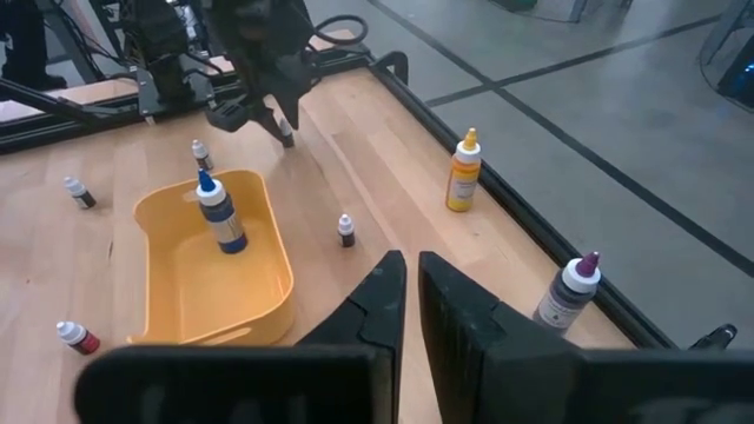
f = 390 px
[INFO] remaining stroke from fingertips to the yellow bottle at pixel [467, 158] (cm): 35
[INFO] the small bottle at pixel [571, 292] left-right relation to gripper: right
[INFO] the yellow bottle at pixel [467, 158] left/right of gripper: right
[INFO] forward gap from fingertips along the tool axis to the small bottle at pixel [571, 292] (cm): 19
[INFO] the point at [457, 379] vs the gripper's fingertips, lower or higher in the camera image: lower
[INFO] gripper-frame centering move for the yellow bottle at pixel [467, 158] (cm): right 10, down 4
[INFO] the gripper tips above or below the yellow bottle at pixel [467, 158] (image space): below
